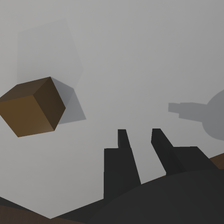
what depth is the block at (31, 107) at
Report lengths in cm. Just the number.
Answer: 17.9
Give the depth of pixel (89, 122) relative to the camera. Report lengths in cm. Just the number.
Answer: 26.1
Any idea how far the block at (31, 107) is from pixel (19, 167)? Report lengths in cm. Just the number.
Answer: 23.6
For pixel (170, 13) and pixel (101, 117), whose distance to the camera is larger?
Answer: pixel (101, 117)
